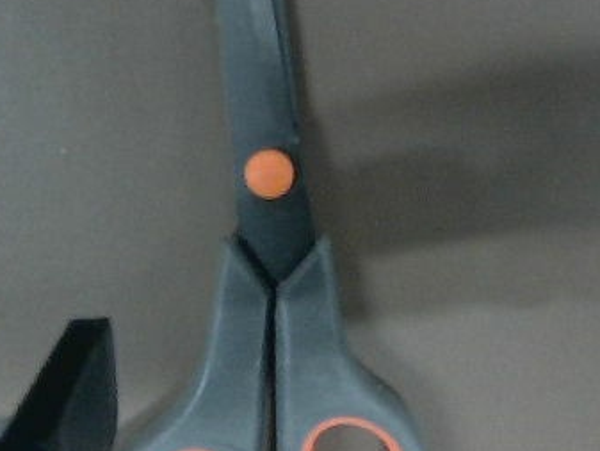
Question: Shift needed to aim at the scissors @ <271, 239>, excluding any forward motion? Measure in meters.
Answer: 0.019 to the left, then 0.013 up

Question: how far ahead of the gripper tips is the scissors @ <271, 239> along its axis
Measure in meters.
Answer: 0.014

